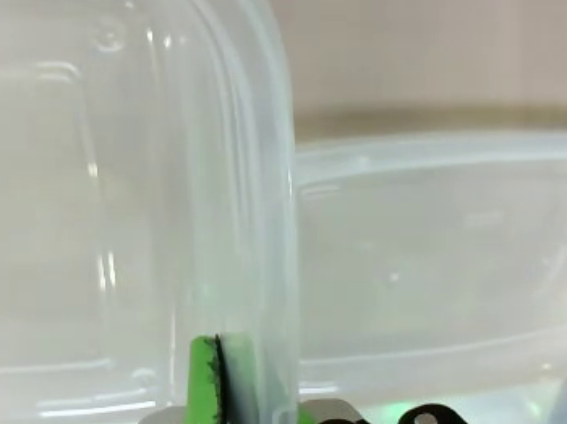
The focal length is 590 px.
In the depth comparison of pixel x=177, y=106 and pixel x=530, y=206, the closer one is pixel x=177, y=106.
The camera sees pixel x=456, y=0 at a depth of 30 centimetres.
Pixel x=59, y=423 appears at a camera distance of 33 centimetres.
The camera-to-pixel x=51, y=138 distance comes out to 27 centimetres.
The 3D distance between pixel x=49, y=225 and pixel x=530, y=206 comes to 28 centimetres.
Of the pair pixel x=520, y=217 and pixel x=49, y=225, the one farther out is pixel x=520, y=217.
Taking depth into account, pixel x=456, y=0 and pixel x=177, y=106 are 16 centimetres apart.
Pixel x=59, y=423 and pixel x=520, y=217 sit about 32 centimetres from each other.
